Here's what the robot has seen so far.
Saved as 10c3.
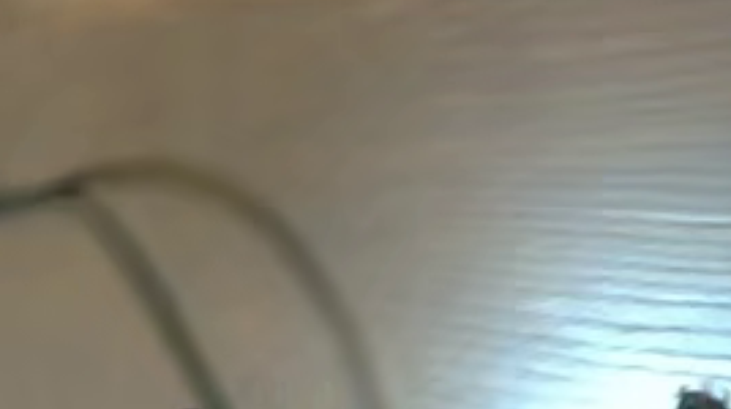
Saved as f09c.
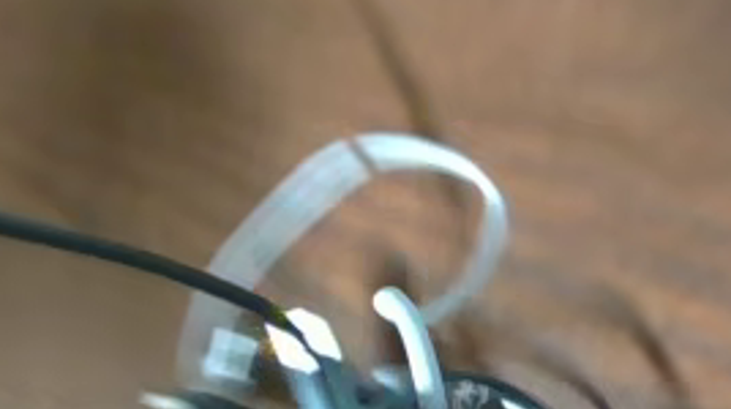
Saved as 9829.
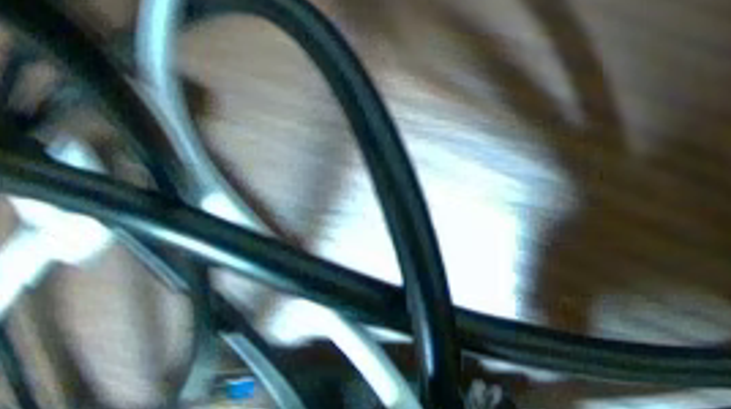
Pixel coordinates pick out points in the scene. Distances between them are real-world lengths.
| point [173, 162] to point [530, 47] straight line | 5.2 centimeters |
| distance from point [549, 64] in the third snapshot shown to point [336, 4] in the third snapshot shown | 3.0 centimeters |
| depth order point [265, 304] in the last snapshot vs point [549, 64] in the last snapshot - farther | Point [265, 304] in the last snapshot |
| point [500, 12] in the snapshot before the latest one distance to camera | 28.6 centimeters |
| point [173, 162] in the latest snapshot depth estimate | 12.7 centimeters |
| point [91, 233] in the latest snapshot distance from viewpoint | 13.7 centimeters |
